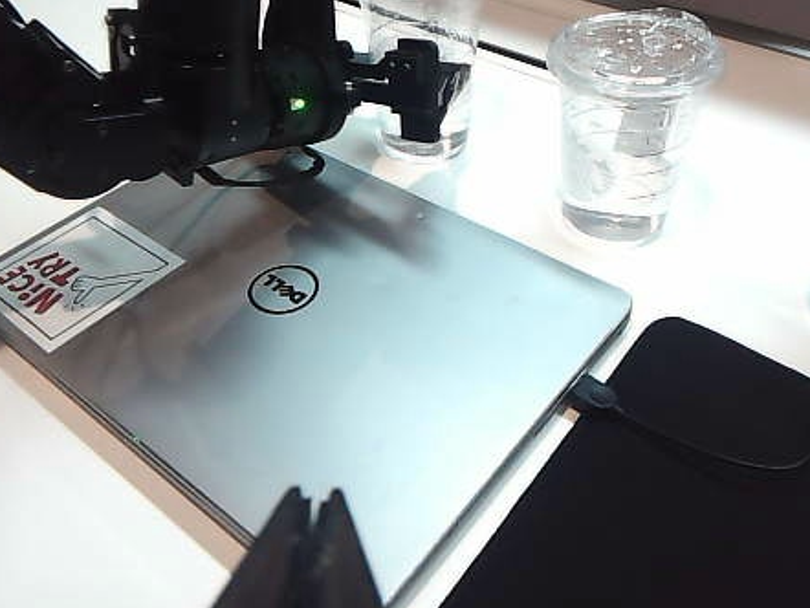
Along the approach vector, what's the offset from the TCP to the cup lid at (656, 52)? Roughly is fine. 38 cm
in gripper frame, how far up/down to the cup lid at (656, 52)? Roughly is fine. Down by 9 cm
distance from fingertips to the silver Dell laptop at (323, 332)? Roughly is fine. 35 cm
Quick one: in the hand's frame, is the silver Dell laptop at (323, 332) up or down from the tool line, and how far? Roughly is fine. Down by 21 cm
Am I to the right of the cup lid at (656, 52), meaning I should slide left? Nope
